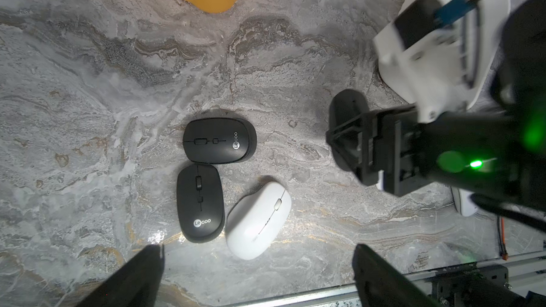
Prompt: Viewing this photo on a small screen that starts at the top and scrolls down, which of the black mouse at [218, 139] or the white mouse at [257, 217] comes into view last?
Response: The white mouse.

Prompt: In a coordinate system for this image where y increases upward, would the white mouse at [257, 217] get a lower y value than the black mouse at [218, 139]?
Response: Yes.

